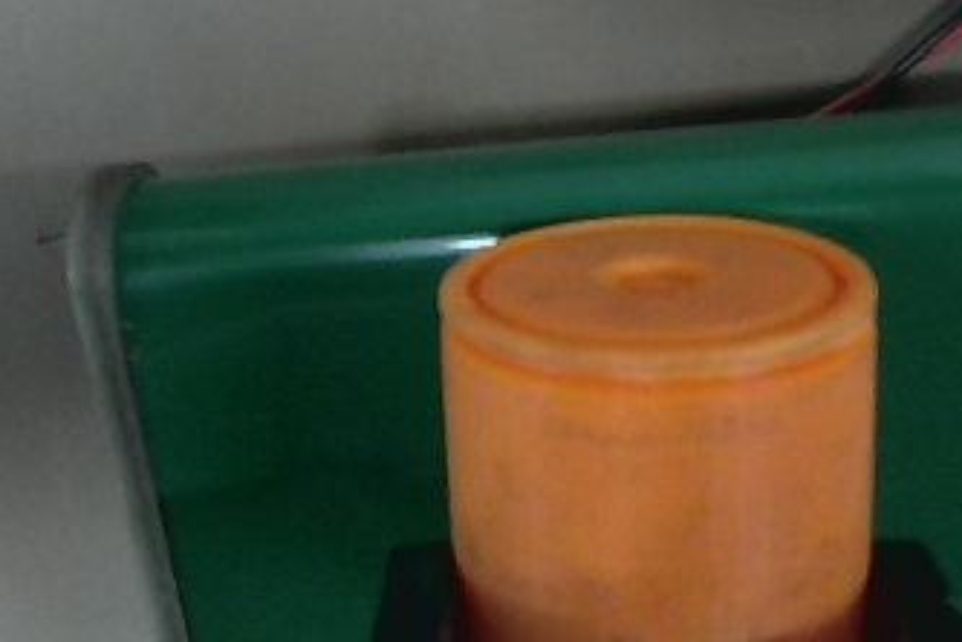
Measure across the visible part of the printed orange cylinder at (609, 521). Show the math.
Actual span ≈ 4.3 cm
Edges: (452, 521), (868, 521)
Span in pixels = 868 - 452 = 416 px
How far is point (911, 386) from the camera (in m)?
0.175
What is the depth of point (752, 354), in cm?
12.7
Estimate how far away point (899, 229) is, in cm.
16.9
